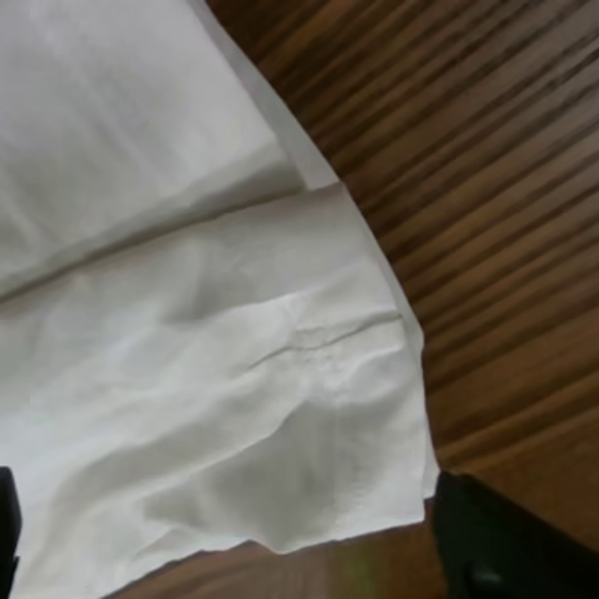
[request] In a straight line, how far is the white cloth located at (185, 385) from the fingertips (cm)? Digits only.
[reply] 5.7
